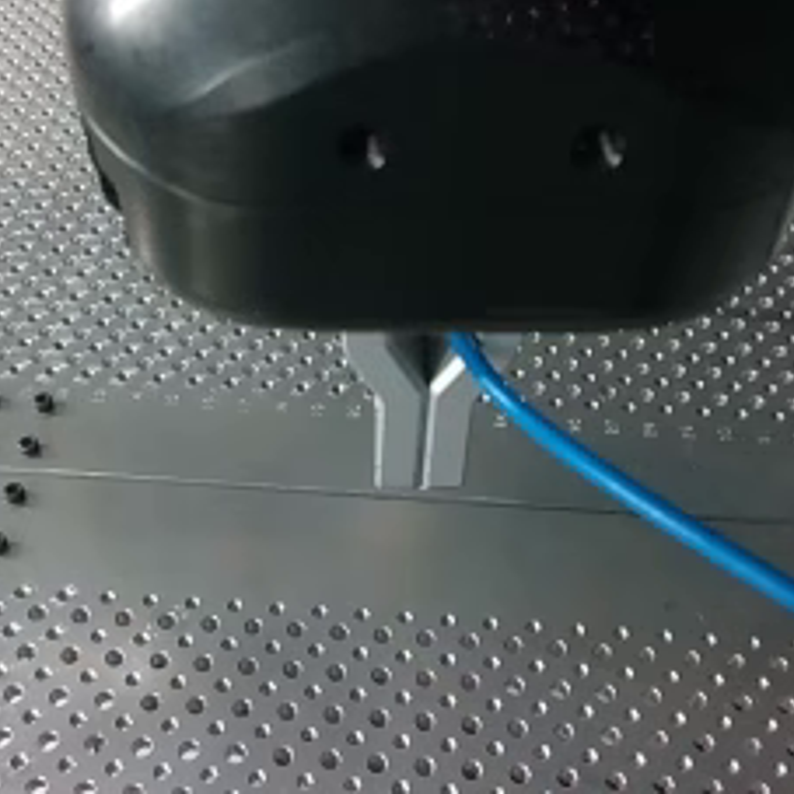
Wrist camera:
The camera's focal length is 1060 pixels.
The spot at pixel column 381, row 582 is 0 centimeters above the table.
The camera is 44 centimeters above the table.
